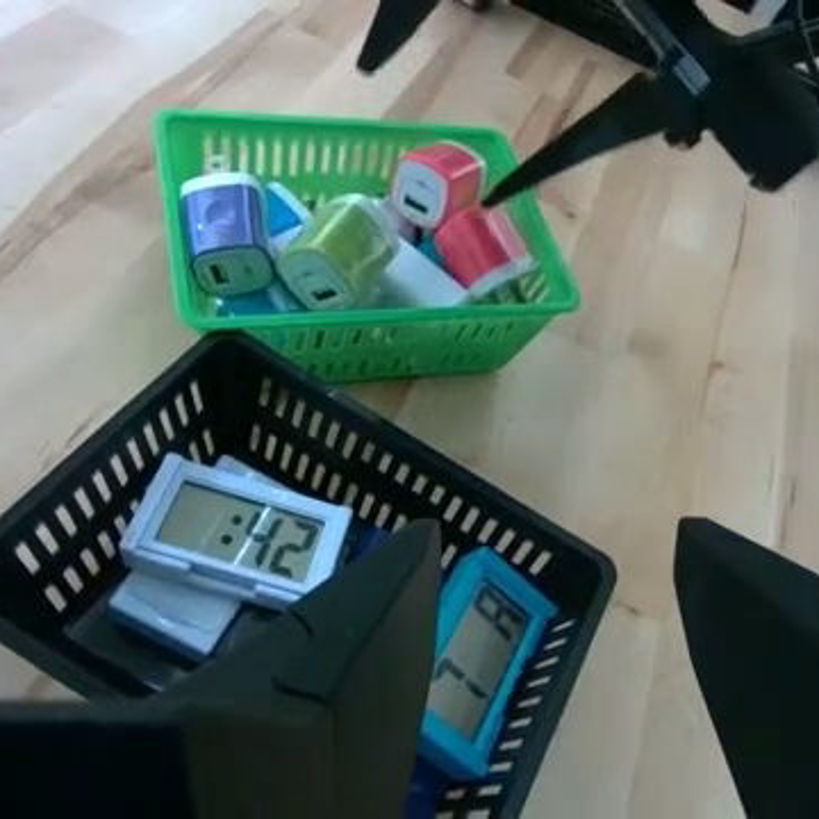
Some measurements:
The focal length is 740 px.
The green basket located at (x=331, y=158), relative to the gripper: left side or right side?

left

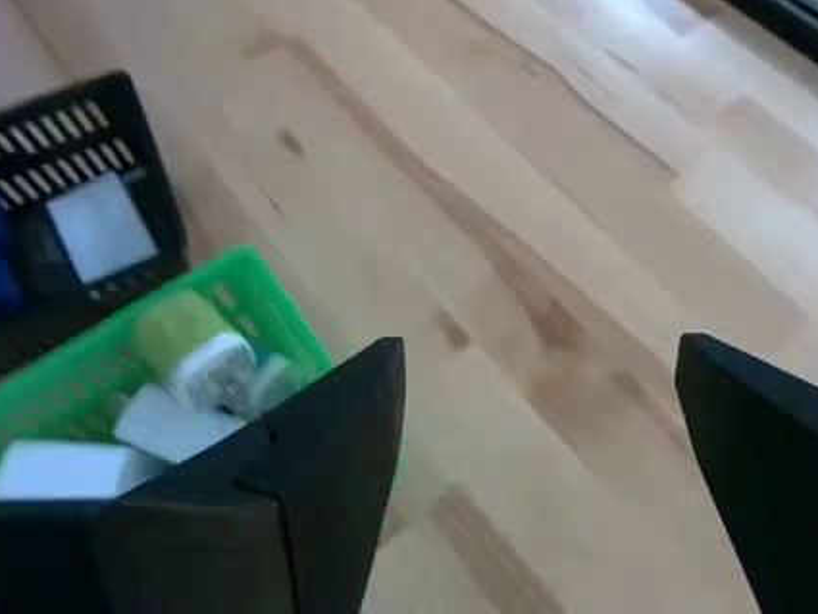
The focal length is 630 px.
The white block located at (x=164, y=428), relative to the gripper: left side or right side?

left

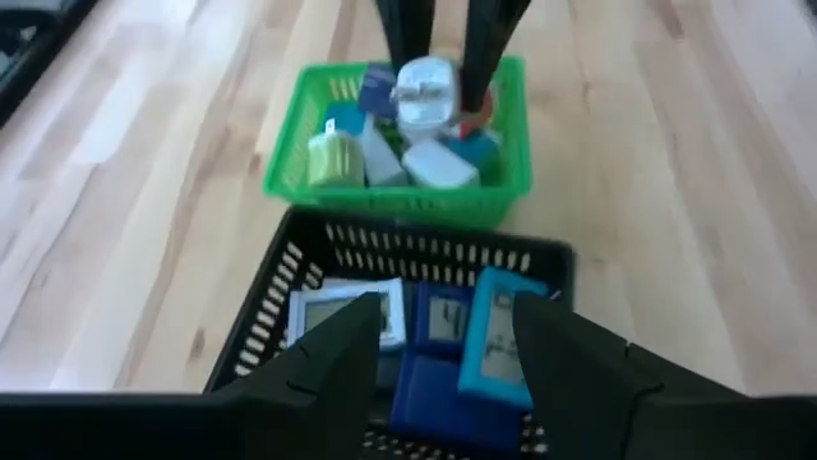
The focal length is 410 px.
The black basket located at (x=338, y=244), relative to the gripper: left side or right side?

left

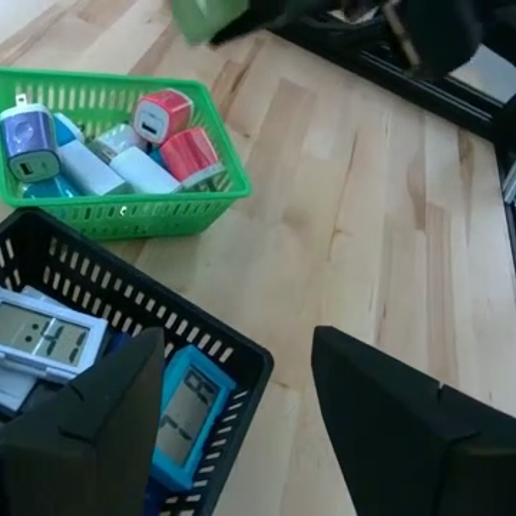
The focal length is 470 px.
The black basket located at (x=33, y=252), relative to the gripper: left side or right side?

left

